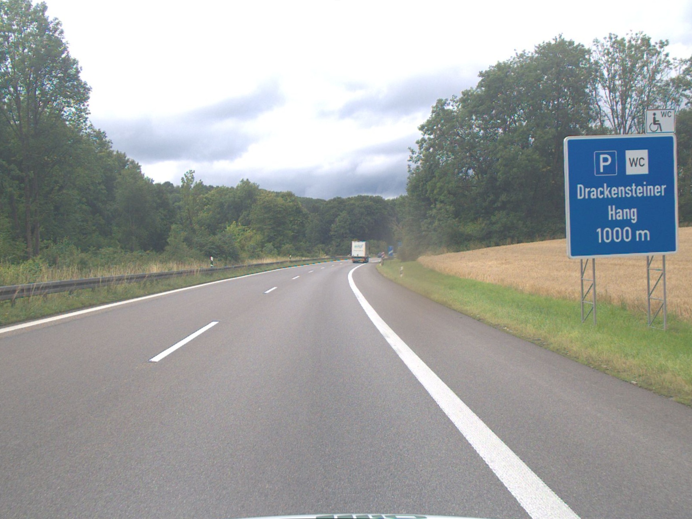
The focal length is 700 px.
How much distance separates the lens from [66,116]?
2322 inches

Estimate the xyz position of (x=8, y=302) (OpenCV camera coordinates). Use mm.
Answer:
(-8025, 985, 16488)

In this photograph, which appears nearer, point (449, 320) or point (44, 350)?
point (44, 350)

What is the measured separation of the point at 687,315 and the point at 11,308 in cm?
1792

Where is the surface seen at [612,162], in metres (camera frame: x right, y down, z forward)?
(6.91, -2.39, 18.20)

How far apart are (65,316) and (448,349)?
1000cm

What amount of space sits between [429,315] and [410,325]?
2.80 m

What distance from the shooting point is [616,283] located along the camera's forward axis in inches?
1166

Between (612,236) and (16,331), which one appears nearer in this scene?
(16,331)

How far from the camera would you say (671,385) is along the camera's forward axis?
8.70 meters

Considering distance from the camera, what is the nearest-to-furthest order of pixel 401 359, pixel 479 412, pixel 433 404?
pixel 479 412 < pixel 433 404 < pixel 401 359

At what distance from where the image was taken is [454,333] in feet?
47.6

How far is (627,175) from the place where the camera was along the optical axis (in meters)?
18.3

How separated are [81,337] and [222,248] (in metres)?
46.7

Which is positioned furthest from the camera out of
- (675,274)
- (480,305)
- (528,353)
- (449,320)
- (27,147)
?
(27,147)

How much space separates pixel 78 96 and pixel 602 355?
185 ft

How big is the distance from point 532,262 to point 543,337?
36.3 metres

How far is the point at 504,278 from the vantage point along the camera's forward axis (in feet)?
130

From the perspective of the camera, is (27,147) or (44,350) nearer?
(44,350)

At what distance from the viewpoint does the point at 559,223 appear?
18.4 meters

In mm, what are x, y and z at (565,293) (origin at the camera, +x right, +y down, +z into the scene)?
(9387, 1372, 30038)

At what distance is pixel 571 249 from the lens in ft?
59.7

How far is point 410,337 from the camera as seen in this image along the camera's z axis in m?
13.7
